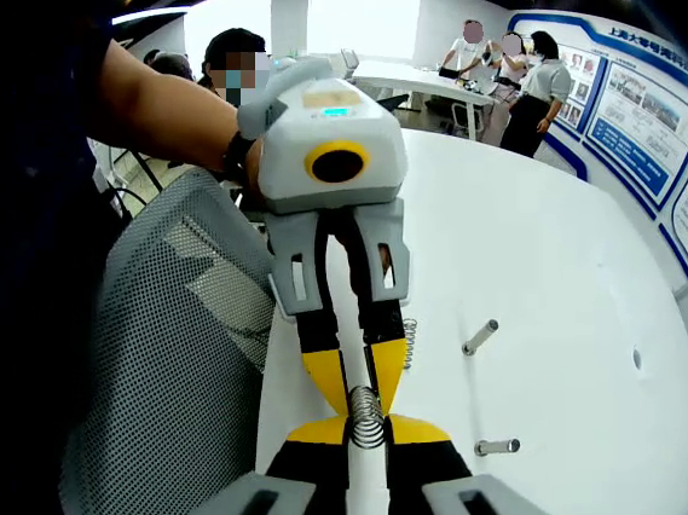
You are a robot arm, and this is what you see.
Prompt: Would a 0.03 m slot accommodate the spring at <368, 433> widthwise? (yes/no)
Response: Yes

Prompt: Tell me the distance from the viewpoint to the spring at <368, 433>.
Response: Maybe 0.107 m.

